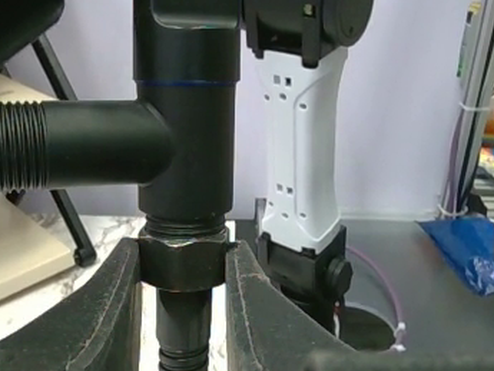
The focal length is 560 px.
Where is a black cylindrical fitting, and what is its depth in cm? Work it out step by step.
Pixel: (49, 145)
Edge pixels: (66, 101), (68, 184)
Size in pixels = √((68 - 66)² + (184 - 101)²) = 83 px
Real size ≈ 1.9 cm
Depth = focal length × real size / size in pixels = 560 × 1.9 / 83 = 12.8 cm
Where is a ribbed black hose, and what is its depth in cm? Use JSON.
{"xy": [182, 370], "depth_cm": 14.6}
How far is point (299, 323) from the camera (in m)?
0.093
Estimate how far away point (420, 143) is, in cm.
83.9
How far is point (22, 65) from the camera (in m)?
0.832
